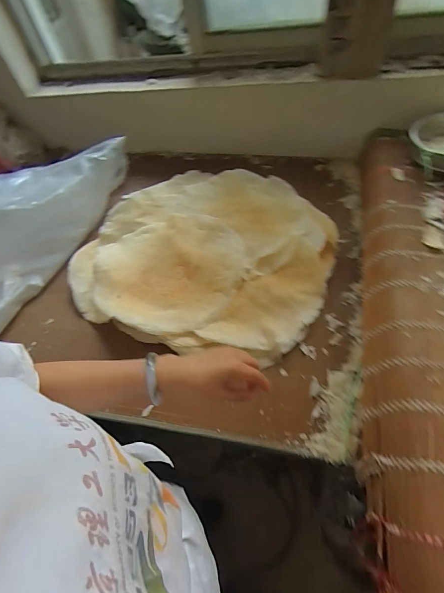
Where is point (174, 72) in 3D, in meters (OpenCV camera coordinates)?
(-0.156, -0.742, 1.067)

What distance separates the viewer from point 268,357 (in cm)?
68.6

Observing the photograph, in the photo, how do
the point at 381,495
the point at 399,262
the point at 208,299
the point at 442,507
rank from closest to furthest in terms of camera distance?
the point at 442,507 < the point at 381,495 < the point at 399,262 < the point at 208,299

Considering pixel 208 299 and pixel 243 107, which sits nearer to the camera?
pixel 208 299

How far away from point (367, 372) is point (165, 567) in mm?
443

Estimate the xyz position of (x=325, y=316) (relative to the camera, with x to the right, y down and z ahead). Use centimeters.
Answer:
(23.7, 4.6, 73.9)

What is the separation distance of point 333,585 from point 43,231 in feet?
4.540

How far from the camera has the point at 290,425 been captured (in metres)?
0.621

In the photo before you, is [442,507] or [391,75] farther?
[391,75]

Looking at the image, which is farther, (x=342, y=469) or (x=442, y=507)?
(x=342, y=469)

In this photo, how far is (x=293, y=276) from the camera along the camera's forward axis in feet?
2.568

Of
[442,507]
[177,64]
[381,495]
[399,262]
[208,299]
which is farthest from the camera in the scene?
[177,64]

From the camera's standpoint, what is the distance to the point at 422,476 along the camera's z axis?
0.430 meters

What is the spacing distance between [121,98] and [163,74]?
17.0cm

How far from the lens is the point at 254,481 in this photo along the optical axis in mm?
1203

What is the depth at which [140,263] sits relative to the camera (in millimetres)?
835

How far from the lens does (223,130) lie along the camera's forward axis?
1184 millimetres

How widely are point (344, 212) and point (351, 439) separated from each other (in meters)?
0.612

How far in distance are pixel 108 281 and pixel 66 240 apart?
0.775ft

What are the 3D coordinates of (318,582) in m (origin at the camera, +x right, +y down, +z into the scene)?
(0.303, 0.894, 1.020)

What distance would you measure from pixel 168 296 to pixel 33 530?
608mm

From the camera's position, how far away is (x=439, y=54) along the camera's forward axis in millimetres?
883

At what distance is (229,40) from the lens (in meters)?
0.940
